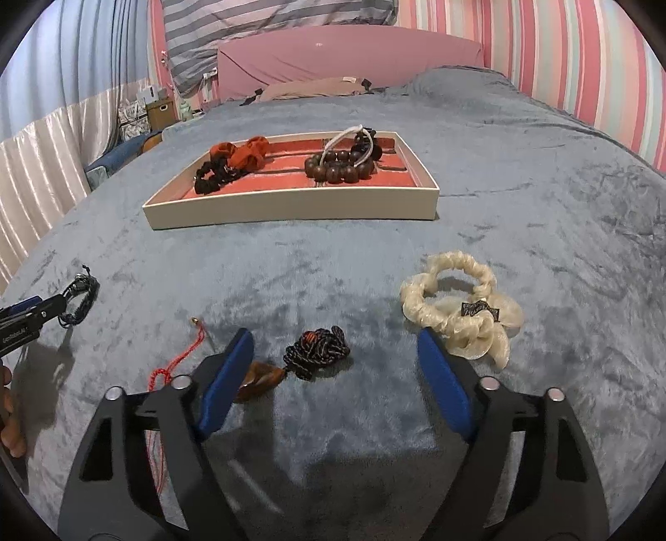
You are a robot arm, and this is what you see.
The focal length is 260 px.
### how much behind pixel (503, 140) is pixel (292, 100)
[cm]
~65.6 cm

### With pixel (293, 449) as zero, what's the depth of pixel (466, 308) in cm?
~4.4 cm

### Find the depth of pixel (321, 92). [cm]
~127.5 cm

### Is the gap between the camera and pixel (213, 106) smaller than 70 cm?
no

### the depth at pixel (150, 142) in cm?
~140.2 cm

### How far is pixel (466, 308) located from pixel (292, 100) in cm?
~135.0 cm

